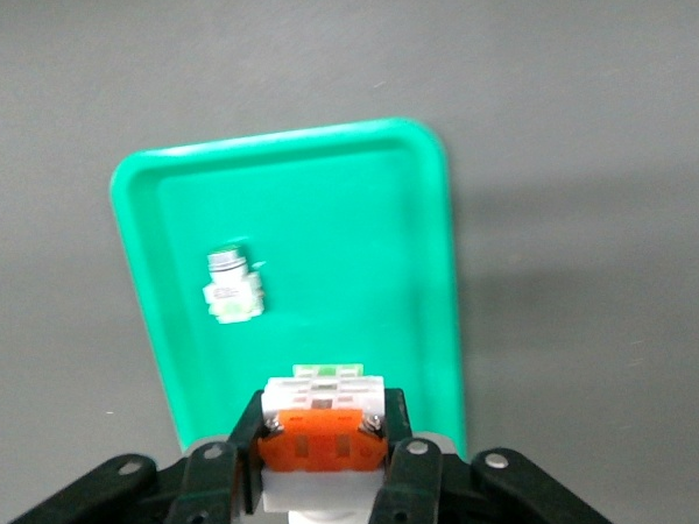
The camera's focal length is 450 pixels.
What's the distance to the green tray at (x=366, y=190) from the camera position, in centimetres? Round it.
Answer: about 37 centimetres
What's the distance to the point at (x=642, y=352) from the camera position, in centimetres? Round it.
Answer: about 38 centimetres
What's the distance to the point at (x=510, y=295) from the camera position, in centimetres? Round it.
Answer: about 38 centimetres
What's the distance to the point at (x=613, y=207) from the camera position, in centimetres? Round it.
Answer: about 35 centimetres
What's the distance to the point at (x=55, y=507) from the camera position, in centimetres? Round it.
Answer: about 10 centimetres
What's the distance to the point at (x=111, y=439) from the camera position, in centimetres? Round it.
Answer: about 48 centimetres
